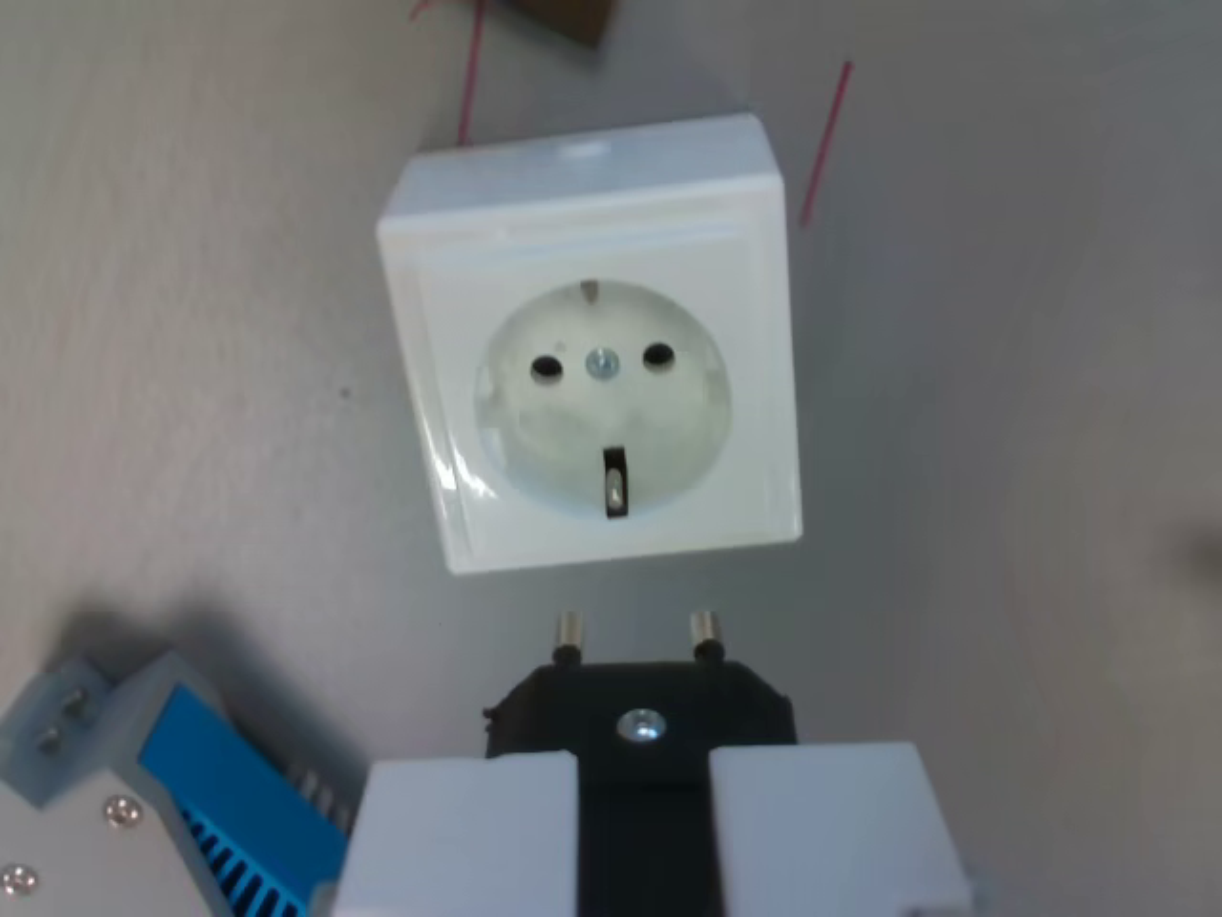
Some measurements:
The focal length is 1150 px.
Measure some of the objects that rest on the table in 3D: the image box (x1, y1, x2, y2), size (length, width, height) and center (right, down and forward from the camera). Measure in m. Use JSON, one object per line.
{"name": "white power socket", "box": [378, 115, 802, 573], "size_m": [0.061, 0.059, 0.052], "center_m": [-0.001, -0.022, 0.200]}

